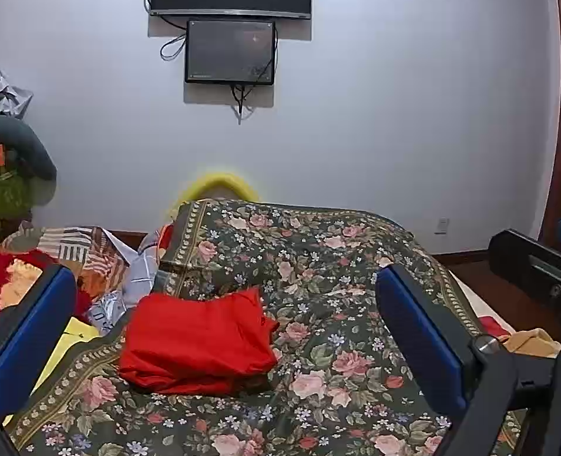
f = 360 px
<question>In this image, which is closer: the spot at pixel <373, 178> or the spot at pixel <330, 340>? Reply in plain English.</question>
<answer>The spot at pixel <330, 340> is closer.</answer>
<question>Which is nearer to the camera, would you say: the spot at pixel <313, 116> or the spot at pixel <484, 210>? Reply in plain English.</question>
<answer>The spot at pixel <313, 116> is closest.</answer>
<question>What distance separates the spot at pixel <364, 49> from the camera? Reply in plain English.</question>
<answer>Close to 1.51 m.</answer>
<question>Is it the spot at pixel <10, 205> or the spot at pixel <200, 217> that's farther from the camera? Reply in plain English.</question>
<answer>My answer is the spot at pixel <10, 205>.</answer>
